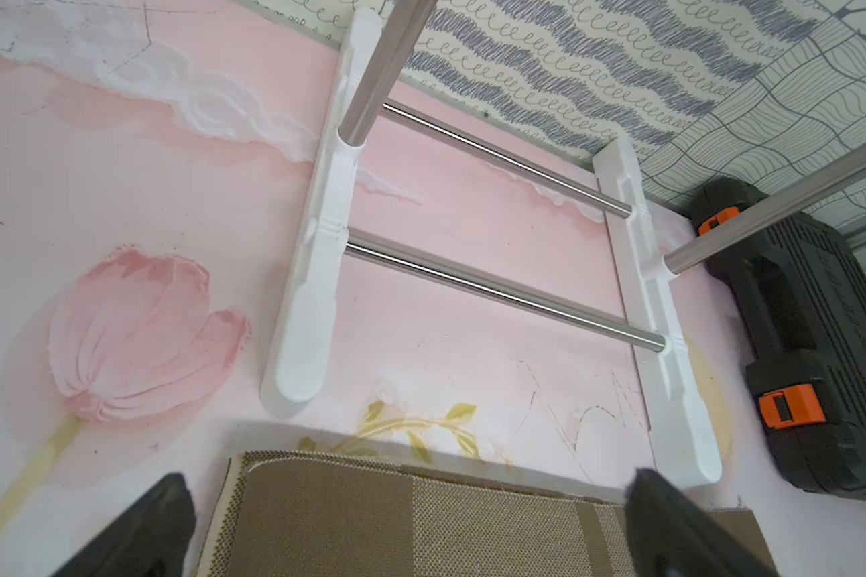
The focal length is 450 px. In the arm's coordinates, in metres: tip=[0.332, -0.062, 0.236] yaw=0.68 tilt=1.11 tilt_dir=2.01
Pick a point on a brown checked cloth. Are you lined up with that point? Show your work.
Brown checked cloth: at (358, 557)
Where the gripper would land if it went straight down: (254, 537)
Offset right in the picture ≈ 0.059 m
Offset up in the picture ≈ -0.008 m
Picture right, in the arm's axes = (cos(yaw), sin(yaw)) = (cos(0.68), sin(0.68)) = (0.778, 0.629)
Picture up, in the arm's axes = (-sin(yaw), cos(yaw)) = (-0.629, 0.778)
Move = offset right * picture right + offset up * picture up = 0.059 * (0.778, 0.629) + (-0.008) * (-0.629, 0.778) = (0.051, 0.031) m
Goal = tip + move = (0.332, -0.062) + (0.051, 0.031) = (0.383, -0.031) m
Distance to move = sqrt(0.051^2 + 0.031^2) = 0.060 m
Lined up (within 0.02 m)? 0.060 >= 0.02, so no
